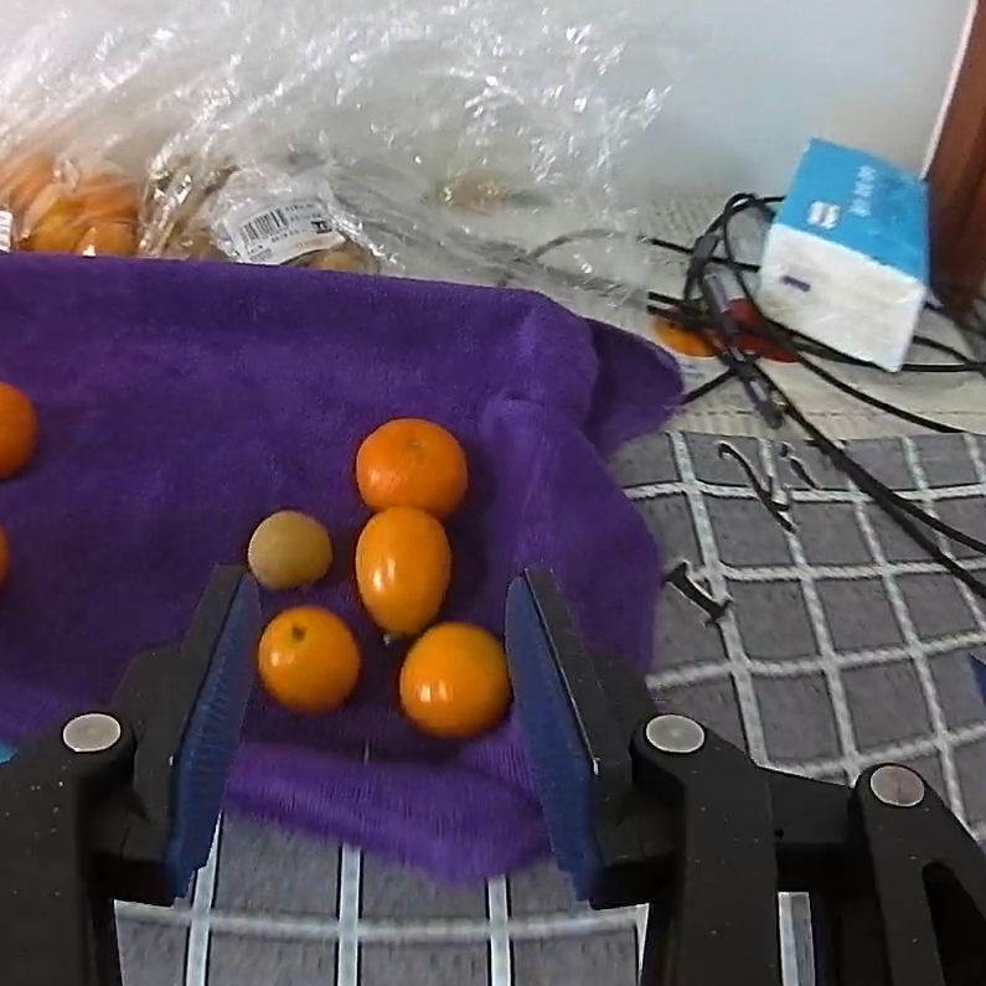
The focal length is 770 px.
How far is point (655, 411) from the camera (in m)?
0.306
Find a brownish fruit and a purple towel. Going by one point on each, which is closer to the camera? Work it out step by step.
Brownish fruit: pixel (290, 550), depth ≈ 24.4 cm
Purple towel: pixel (220, 370), depth ≈ 33.1 cm
Depths: 24.4 < 33.1
Closer: brownish fruit
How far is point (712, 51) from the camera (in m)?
0.404
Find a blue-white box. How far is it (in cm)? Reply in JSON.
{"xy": [852, 252], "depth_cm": 31.5}
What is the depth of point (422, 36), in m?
0.334
